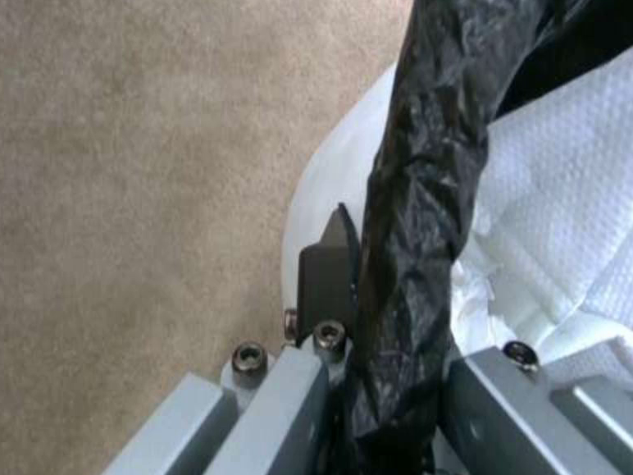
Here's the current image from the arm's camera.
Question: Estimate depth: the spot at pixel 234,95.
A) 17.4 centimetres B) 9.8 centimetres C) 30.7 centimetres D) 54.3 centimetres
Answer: D

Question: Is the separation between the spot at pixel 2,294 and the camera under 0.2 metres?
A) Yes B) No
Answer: B

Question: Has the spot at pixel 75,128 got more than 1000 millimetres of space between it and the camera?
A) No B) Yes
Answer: A

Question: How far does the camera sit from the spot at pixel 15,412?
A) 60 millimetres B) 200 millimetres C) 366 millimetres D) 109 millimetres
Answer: C

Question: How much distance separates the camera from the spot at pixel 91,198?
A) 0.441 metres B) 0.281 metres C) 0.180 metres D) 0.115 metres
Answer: A

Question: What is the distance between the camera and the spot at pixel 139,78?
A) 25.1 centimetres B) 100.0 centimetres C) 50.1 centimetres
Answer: C

